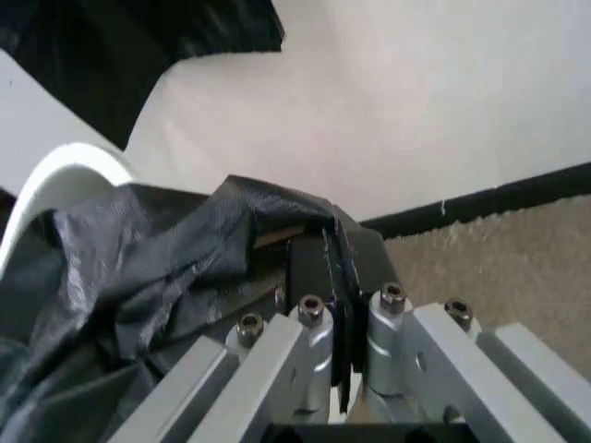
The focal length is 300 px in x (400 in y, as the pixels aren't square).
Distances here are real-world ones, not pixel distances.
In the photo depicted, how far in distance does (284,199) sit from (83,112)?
0.987 feet

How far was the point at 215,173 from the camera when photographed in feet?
1.705

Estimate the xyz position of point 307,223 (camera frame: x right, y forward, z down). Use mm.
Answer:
(7, 133, -1)

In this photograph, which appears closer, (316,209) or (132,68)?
(316,209)

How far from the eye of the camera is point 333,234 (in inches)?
5.05

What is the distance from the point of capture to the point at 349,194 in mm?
531

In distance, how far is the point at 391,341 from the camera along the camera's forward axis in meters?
0.087

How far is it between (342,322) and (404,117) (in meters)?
0.369

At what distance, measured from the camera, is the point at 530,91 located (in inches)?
14.38

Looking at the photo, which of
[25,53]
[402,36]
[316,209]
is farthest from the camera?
[402,36]

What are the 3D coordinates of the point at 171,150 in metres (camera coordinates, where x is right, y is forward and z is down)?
(-0.197, 0.490, -0.092)

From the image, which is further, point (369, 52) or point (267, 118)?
point (267, 118)

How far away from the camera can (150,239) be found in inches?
5.59

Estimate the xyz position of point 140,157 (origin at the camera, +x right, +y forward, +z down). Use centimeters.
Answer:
(-25.6, 50.6, -8.7)

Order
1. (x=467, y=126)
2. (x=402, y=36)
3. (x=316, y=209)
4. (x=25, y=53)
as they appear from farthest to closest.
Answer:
(x=467, y=126), (x=402, y=36), (x=25, y=53), (x=316, y=209)

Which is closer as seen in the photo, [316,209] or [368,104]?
[316,209]

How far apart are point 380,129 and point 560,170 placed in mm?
280

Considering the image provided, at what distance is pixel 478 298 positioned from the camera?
1.539 ft

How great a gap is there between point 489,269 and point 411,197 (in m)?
0.148

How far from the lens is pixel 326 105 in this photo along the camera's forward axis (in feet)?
1.334

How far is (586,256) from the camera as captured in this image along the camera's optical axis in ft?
1.377

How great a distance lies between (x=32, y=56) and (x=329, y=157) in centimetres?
36.0

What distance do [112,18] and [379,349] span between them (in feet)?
1.220
